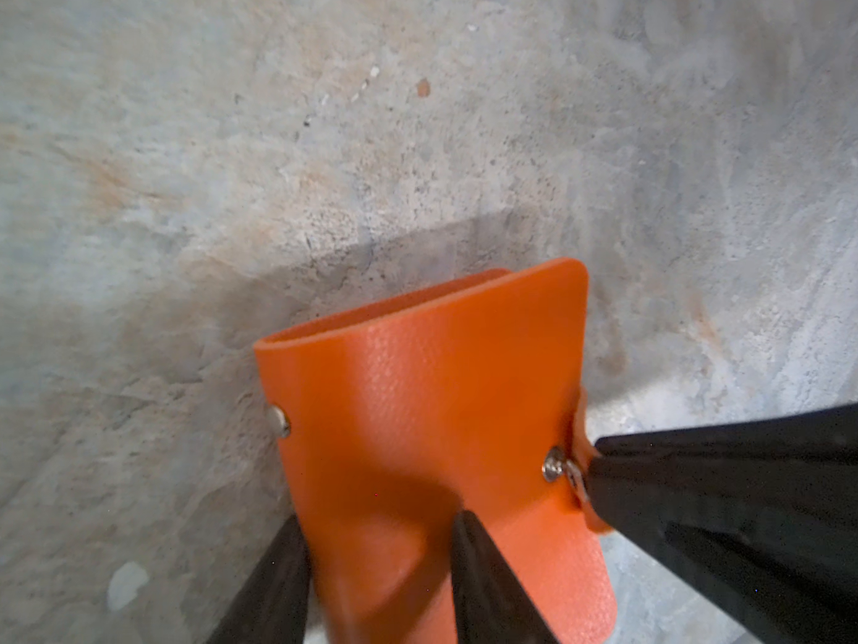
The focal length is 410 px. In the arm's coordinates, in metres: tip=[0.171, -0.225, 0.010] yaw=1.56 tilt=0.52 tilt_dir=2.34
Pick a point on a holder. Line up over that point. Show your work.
Holder: pixel (423, 391)
Where the gripper would land: (374, 537)
Gap right in the image ≈ 0.006 m
Gap up in the image ≈ 0.035 m
Image right, in the arm's axes = (cos(yaw), sin(yaw)) = (cos(1.56), sin(1.56)) = (0.011, 1.000)
Image up, in the arm's axes = (-sin(yaw), cos(yaw)) = (-1.000, 0.011)
Move = gap right × image right + gap up × image up = 0.006 × (0.011, 1.000) + 0.035 × (-1.000, 0.011) = (-0.035, 0.006) m
Target = tip + move = (0.171, -0.225) + (-0.035, 0.006) = (0.136, -0.219) m
Length of the move = √((-0.035)² + 0.006²) = 0.036 m
Already lined up (within 0.02 m)? 0.036 ≥ 0.02, so no
